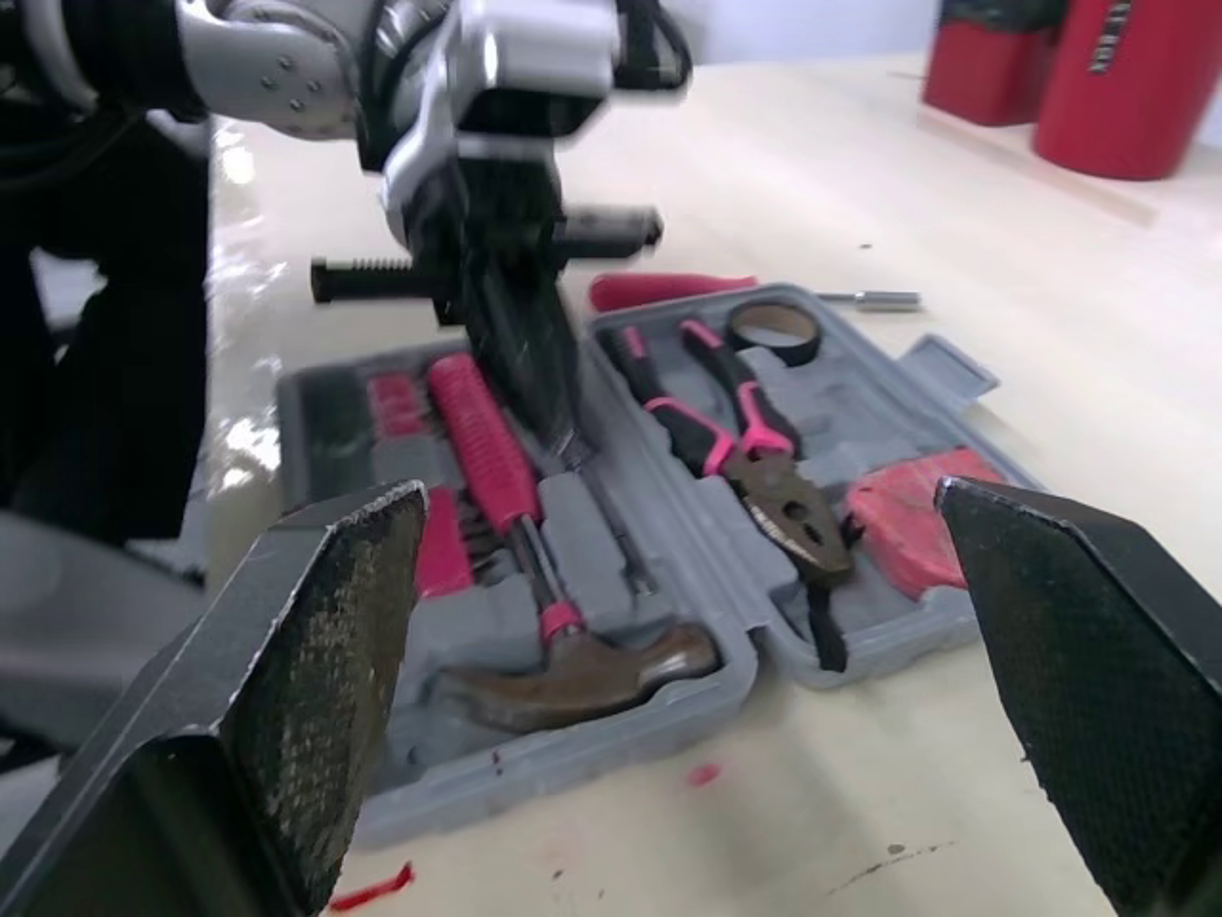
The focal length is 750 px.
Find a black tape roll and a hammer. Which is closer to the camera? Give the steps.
Black tape roll: pixel (783, 329), depth ≈ 34.8 cm
Hammer: pixel (592, 679), depth ≈ 20.2 cm
Compare the depths: 20.2 < 34.8
Answer: hammer
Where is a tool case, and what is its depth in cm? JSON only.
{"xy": [867, 411], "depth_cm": 30.0}
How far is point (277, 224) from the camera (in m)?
0.474
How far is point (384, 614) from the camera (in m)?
0.084
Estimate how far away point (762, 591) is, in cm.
22.7
